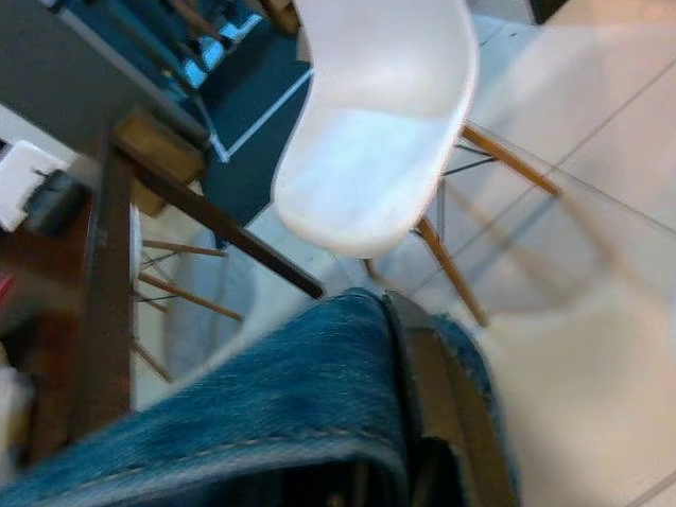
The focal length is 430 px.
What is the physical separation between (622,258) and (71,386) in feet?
3.043

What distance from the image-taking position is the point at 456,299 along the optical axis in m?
1.008

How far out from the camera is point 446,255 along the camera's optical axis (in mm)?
827

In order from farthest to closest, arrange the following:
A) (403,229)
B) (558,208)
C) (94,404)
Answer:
(558,208) → (403,229) → (94,404)

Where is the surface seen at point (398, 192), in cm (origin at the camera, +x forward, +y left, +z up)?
(71.3, -10.1, 10.2)

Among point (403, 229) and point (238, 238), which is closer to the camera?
point (403, 229)

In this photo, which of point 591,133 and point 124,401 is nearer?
point 124,401

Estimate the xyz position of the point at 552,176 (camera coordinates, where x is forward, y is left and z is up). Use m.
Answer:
(1.000, -0.502, 0.181)

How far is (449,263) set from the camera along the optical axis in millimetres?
828

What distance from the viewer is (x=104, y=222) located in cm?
63.6

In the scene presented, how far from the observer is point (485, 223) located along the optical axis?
1057mm

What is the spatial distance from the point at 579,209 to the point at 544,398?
40.9 cm

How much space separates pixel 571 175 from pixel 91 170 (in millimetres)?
993

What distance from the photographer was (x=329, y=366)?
0.233 ft

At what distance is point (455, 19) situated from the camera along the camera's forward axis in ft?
2.130

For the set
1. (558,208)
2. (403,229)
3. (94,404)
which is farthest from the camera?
(558,208)

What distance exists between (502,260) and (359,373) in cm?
98.8

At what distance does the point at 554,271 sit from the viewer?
2.968 feet

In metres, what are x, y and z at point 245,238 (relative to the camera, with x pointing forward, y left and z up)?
(1.079, 0.232, 0.039)

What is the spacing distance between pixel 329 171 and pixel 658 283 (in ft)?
2.142

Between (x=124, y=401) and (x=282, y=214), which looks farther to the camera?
(x=282, y=214)

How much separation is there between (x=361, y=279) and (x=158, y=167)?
1.939 ft

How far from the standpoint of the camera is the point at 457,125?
25.65 inches
